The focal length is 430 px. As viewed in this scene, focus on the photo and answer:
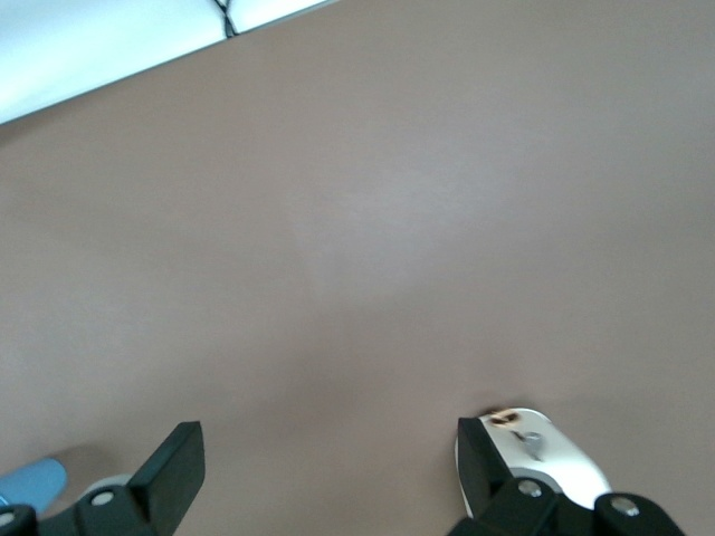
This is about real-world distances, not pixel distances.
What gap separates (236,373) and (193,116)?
0.359m

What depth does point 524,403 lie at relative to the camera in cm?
60.2

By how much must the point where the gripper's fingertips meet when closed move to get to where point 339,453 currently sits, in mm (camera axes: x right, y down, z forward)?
(-19, 200, 442)

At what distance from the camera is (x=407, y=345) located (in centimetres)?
60.0

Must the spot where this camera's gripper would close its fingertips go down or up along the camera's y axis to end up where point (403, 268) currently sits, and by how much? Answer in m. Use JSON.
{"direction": "up", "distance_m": 0.061}

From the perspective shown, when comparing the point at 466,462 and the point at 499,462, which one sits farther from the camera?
the point at 466,462

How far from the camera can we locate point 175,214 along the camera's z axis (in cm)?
59.4

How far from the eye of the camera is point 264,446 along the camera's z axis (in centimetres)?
60.6

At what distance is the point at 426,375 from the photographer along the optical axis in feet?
1.972

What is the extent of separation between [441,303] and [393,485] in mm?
267

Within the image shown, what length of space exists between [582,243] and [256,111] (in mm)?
483

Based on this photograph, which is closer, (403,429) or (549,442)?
(549,442)

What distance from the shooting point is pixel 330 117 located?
58.8 centimetres

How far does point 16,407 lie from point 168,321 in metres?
0.247

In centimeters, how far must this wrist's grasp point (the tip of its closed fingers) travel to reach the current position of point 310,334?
44.1

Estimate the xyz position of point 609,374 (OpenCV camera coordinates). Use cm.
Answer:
(34.8, 14.7, 59.9)

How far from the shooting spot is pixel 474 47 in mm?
582

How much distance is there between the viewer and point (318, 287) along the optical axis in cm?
59.7

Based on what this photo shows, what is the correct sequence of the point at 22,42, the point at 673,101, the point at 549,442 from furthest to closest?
the point at 673,101 > the point at 22,42 > the point at 549,442

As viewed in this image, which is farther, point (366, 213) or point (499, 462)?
point (366, 213)

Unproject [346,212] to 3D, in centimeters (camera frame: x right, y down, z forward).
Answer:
(-1.8, -7.8, 59.3)

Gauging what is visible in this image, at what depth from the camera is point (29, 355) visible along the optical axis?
0.599 meters

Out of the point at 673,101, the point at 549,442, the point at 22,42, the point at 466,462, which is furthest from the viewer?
the point at 673,101

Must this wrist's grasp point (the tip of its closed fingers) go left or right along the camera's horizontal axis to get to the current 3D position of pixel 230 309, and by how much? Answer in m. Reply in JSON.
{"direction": "left", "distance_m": 0.169}

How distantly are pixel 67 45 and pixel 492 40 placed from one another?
1.832ft

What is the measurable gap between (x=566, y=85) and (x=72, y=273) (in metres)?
0.729

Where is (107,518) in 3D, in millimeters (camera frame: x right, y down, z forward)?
(-57, 56, 96)
